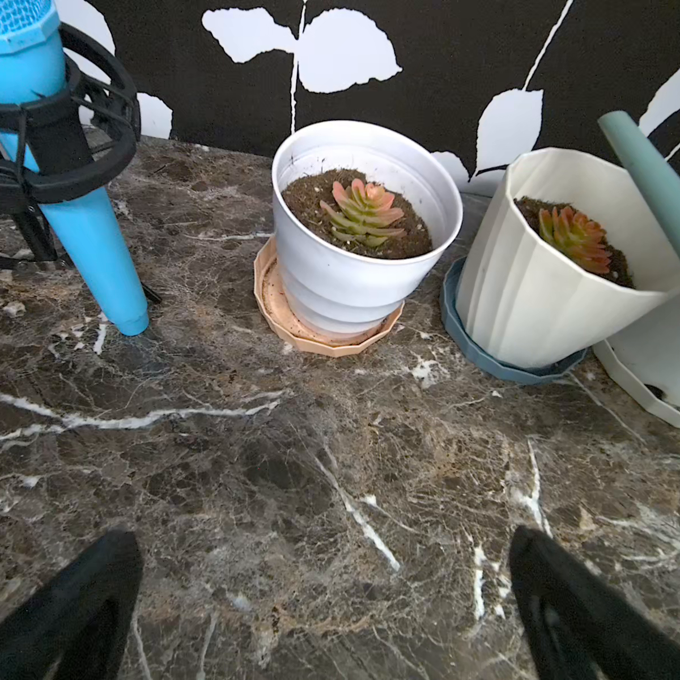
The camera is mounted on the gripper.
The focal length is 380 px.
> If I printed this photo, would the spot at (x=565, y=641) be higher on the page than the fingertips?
no
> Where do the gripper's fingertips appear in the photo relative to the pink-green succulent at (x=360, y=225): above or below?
below
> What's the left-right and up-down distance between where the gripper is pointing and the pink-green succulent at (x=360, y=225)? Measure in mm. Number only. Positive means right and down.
26, -29
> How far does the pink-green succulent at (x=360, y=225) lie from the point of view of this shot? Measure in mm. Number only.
265
